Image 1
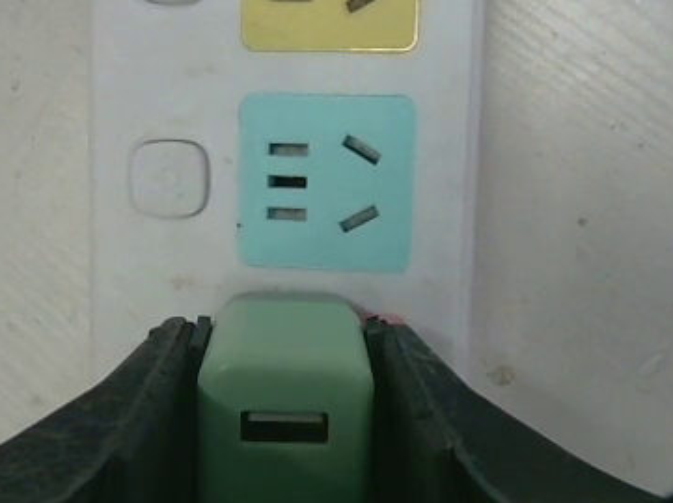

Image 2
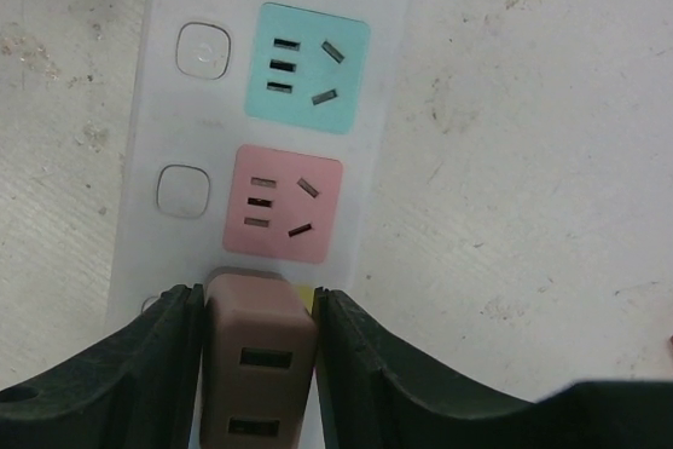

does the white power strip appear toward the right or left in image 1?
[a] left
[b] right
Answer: b
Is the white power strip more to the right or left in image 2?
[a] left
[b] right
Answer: a
